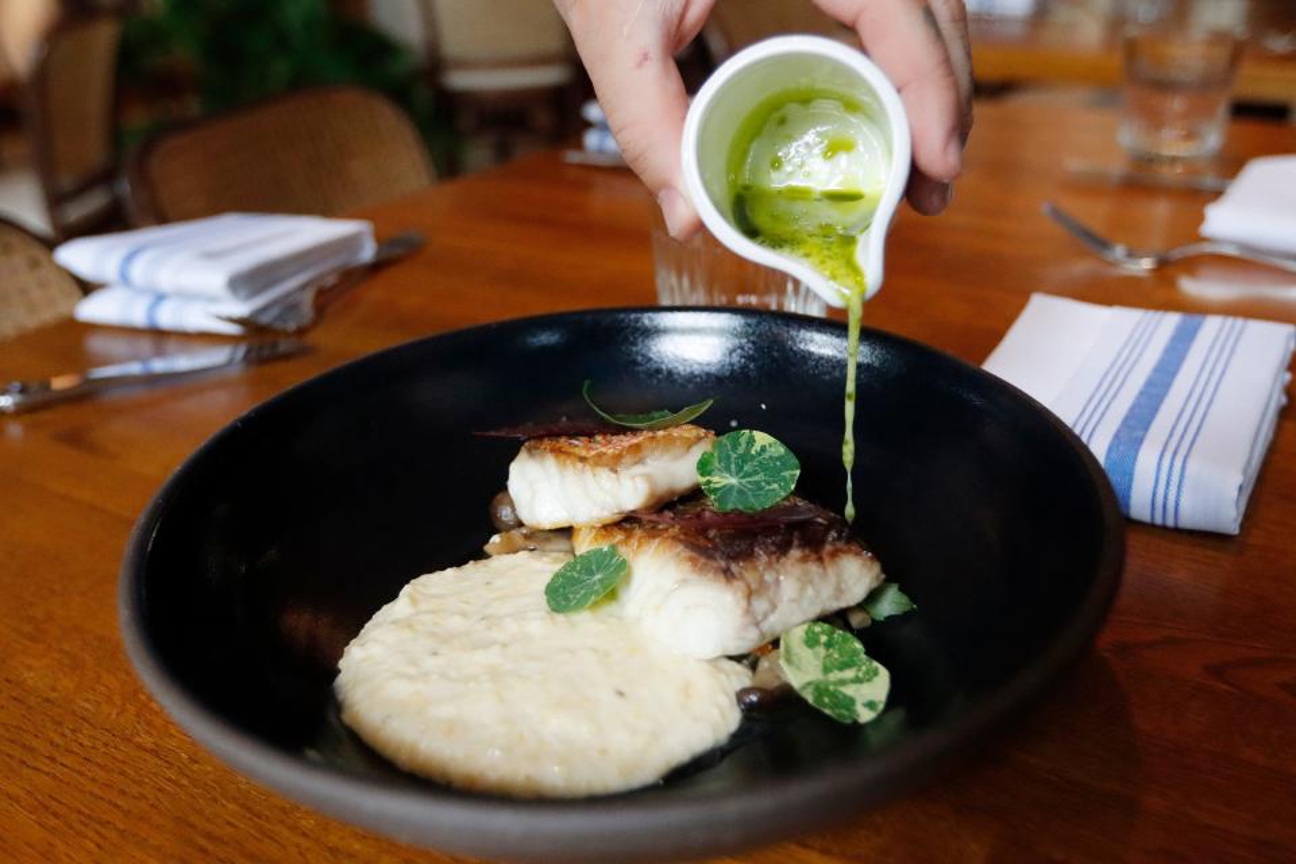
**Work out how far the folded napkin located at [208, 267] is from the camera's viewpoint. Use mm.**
About 745 millimeters

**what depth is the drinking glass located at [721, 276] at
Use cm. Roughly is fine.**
About 69 centimeters

